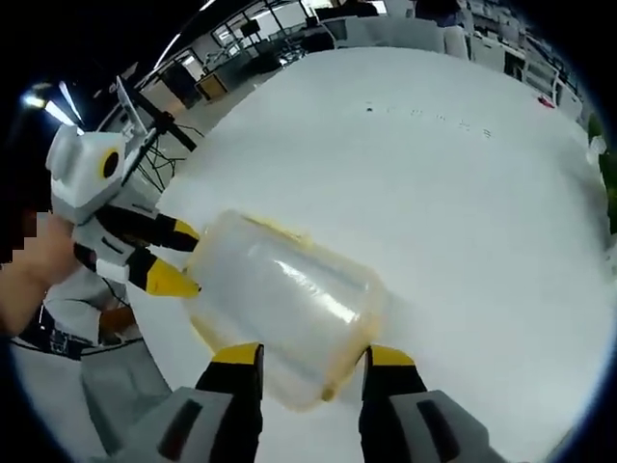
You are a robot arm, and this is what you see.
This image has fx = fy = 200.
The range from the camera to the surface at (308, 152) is 0.288 m.
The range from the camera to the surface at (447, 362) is 0.129 m.
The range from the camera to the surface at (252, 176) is 0.315 m.
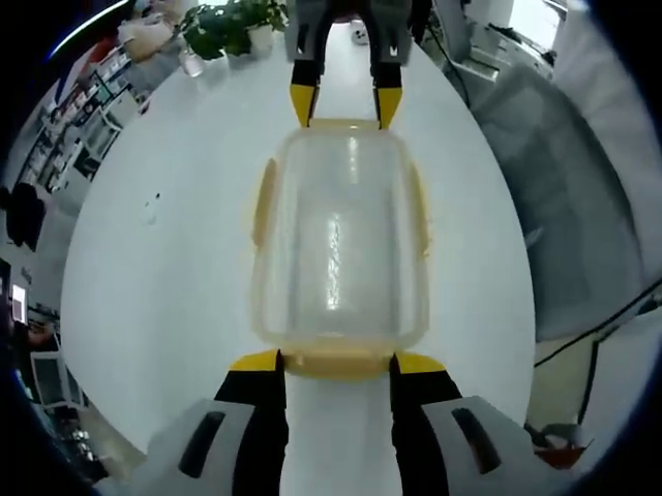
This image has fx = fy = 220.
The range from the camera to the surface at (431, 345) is 0.198 m.
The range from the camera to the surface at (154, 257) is 0.254 m.
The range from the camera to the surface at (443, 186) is 0.259 m.
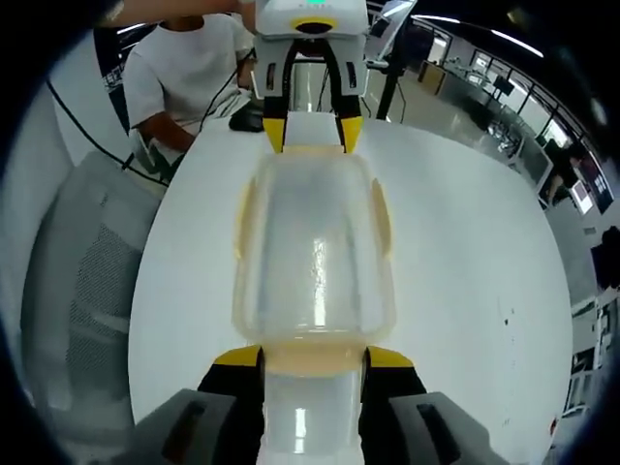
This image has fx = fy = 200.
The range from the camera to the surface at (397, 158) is 0.350 m.
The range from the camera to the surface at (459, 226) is 0.286 m.
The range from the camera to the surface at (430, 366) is 0.188 m.
